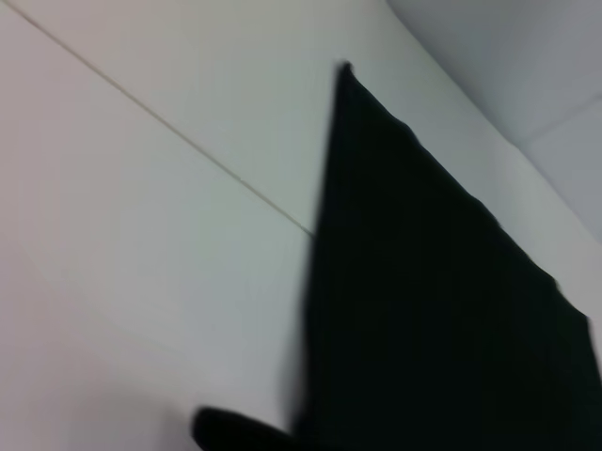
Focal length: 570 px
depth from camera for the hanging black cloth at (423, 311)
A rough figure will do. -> It's about 45 cm away.
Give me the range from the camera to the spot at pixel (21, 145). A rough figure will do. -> 26 cm or so.
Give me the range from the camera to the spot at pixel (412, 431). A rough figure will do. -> Roughly 37 cm from the viewpoint.
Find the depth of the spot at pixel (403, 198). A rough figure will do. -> The spot at pixel (403, 198) sits about 53 cm away.
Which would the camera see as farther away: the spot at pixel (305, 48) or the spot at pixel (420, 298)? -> Looks like the spot at pixel (305, 48).
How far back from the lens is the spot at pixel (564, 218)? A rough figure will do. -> Around 100 cm.
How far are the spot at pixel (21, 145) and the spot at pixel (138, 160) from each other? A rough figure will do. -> Estimated: 6 cm.
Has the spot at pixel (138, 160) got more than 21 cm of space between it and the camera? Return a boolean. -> True
